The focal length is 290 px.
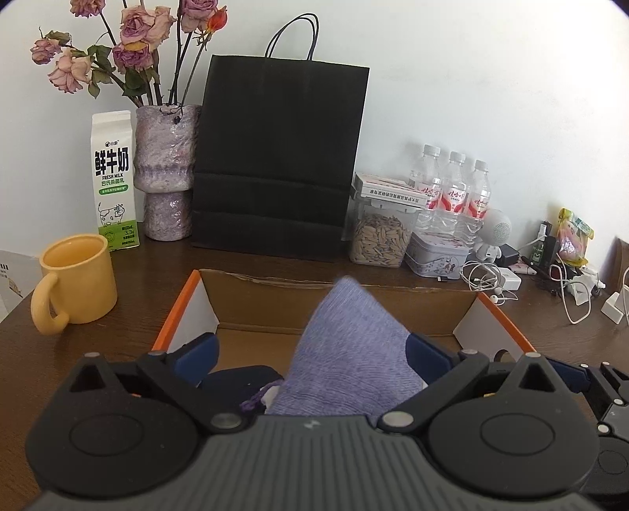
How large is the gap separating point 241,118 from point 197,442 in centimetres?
45.0

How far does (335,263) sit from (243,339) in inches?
9.79

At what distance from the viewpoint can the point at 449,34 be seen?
0.419m

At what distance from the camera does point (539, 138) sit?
51.1 cm

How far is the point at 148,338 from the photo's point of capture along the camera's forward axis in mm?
272

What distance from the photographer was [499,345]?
0.264 m

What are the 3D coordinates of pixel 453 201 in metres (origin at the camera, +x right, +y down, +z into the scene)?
(0.280, -0.121, 0.530)

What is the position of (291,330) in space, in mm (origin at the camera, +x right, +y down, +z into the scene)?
(-23, 75, 317)

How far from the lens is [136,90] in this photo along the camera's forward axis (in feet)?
1.167

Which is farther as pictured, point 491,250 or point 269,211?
point 491,250

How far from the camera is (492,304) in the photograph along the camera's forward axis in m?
0.292

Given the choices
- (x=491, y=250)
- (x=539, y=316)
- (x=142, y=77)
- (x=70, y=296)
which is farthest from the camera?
(x=491, y=250)

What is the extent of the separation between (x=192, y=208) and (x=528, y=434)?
0.502 m

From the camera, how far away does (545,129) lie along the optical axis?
49.9 centimetres

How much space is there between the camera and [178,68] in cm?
33.6

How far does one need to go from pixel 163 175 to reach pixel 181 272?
0.166 m

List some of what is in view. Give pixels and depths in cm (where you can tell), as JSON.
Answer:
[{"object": "yellow mug", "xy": [74, 279], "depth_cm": 23.7}, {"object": "open cardboard box", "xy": [265, 304], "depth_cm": 30.1}, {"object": "seed jar", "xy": [379, 232], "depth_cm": 48.0}, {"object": "purple cloth pouch", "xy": [350, 354]}]

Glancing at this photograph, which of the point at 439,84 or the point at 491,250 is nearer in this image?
the point at 439,84
